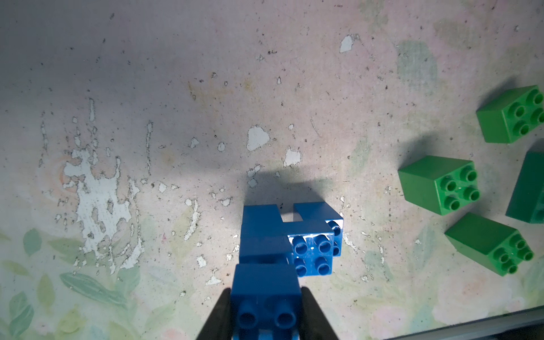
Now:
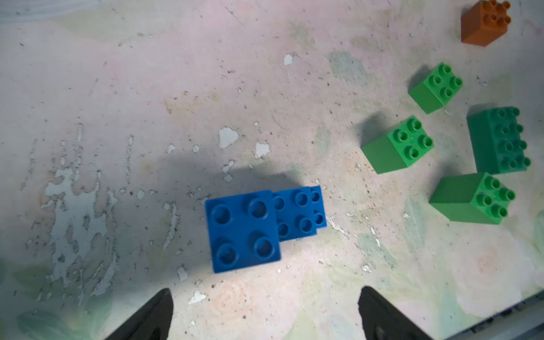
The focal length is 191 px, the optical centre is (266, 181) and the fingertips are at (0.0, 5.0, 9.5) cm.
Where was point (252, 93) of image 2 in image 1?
[292, 87]
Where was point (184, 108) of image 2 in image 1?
[210, 95]
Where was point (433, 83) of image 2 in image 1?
[512, 113]
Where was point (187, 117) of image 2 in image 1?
[213, 108]
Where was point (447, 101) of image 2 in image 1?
[516, 139]
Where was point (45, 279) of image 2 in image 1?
[79, 250]
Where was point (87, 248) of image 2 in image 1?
[114, 229]
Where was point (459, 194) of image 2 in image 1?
[478, 241]
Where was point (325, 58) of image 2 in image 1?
[394, 49]
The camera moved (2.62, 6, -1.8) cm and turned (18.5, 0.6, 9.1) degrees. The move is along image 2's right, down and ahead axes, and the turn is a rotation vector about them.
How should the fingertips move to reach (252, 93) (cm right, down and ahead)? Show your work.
Same point in image 1: (292, 87)
Lens distortion: small
Without the rotation = (292, 87) rotated by (-18.5, -0.6, -9.1) degrees = (278, 153)
Parallax in y = 153 - 93 = 60 px
Pixels from centre = 153 - 181 = -28 px
Depth = (focal length · move down - pixels from centre · move ahead) / parallax = (191 · 6 - (-28) · (-1.8)) / 60 = (1146 - 50.4) / 60 = 1095.6 / 60 = 18.3 cm
Right of the camera ≈ -1.4 cm
Down from the camera ≈ -7.9 cm
From the fingertips = (right, down, depth) - fingertips = (-1.4, -7.9, 18.3) - (0.0, 5.0, 9.5) = (-1.4, -12.9, 8.8) cm
Between the fingers? no
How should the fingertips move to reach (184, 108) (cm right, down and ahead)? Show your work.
Same point in image 1: (210, 95)
Lens distortion: small
Without the rotation = (210, 95) rotated by (-18.5, -0.6, -9.1) degrees = (205, 170)
Parallax in y = 170 - 108 = 62 px
Pixels from centre = 170 - 181 = -11 px
Depth = (focal length · move down - pixels from centre · move ahead) / parallax = (191 · 6 - (-11) · (-1.8)) / 62 = (1146 - 19.8) / 62 = 1126.2 / 62 = 18.2 cm
Right of the camera ≈ -7.8 cm
Down from the camera ≈ -6.5 cm
From the fingertips = (right, down, depth) - fingertips = (-7.8, -6.5, 18.2) - (0.0, 5.0, 9.5) = (-7.8, -11.5, 8.7) cm
Between the fingers? no
